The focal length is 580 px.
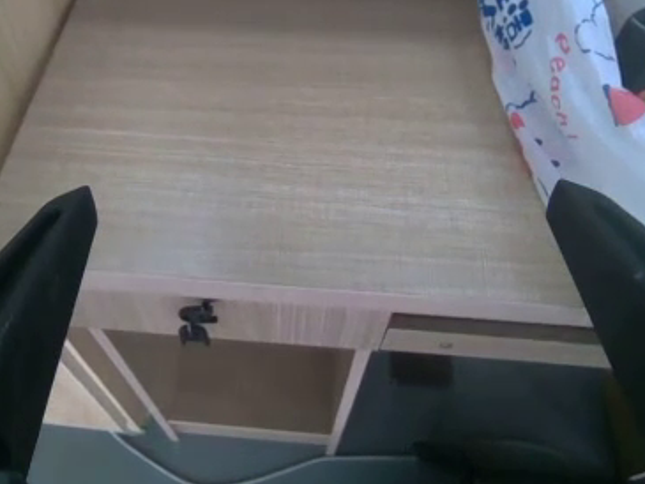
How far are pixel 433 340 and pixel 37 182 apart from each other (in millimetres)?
320

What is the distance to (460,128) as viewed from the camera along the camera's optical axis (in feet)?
1.484

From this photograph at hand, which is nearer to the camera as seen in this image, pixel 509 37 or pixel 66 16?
pixel 509 37

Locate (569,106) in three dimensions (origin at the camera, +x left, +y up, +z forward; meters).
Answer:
(-0.146, 0.081, 0.364)

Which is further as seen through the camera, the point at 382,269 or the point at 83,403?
the point at 83,403

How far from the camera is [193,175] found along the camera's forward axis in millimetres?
407

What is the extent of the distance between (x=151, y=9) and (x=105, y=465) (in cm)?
71.0

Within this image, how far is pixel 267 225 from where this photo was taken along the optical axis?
0.389m

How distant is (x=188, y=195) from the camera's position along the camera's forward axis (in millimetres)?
398

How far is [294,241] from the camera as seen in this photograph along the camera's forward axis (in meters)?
0.385

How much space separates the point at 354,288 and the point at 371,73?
7.82 inches

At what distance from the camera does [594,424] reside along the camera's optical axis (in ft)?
3.247

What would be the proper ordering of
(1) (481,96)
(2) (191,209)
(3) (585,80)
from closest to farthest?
(3) (585,80) → (2) (191,209) → (1) (481,96)

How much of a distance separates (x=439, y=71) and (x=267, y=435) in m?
0.605

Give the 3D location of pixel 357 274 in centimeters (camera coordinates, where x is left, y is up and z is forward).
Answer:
(-2.0, -2.1, 37.5)

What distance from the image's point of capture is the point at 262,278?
36.8 cm

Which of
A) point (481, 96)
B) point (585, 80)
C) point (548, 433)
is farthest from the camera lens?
point (548, 433)

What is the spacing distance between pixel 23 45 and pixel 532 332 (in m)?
0.451

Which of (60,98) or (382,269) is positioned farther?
(60,98)

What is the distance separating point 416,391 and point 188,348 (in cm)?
38.7

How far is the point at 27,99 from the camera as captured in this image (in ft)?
1.473

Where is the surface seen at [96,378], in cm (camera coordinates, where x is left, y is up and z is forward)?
(27.8, -16.8, 68.9)

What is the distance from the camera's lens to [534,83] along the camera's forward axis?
1.316 feet
